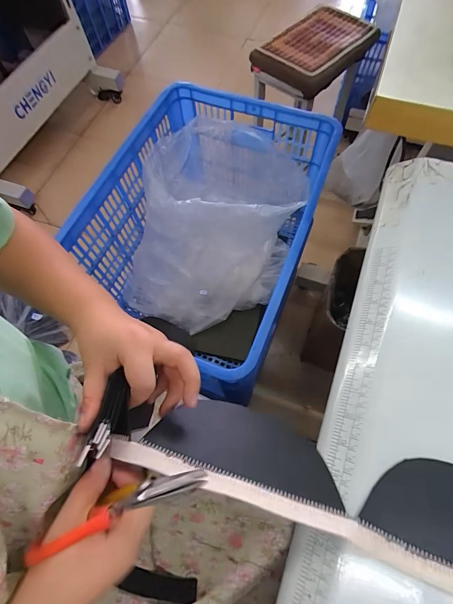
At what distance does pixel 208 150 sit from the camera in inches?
32.68

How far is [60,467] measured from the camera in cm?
25.5

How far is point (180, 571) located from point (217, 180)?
86.9cm

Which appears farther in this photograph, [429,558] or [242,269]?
[242,269]

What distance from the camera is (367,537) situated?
9.69 inches

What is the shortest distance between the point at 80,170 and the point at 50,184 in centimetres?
20.6

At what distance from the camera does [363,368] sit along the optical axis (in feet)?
1.023

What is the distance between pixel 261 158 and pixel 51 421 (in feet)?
2.448

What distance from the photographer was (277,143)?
0.724 metres

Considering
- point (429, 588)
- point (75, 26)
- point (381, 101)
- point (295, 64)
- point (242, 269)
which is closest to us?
point (429, 588)

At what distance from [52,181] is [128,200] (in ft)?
4.516

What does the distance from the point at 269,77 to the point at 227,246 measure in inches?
23.93

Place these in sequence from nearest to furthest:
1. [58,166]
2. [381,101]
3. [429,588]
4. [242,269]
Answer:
1. [429,588]
2. [381,101]
3. [242,269]
4. [58,166]

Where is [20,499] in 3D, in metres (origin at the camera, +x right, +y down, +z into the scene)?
(-0.165, 0.159, 0.259)

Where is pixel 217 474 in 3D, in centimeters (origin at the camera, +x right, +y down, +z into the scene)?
(-0.6, 13.7, 25.1)

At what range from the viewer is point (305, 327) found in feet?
3.430

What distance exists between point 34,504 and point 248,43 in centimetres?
210.4

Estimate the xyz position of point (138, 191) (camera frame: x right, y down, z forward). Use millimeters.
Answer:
(-199, -252, 725)

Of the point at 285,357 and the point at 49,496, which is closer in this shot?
the point at 49,496

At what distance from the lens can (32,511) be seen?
260 mm

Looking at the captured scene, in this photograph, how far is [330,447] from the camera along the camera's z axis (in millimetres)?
292

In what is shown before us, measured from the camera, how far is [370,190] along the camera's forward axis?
32.80 inches

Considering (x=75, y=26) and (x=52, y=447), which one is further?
(x=75, y=26)
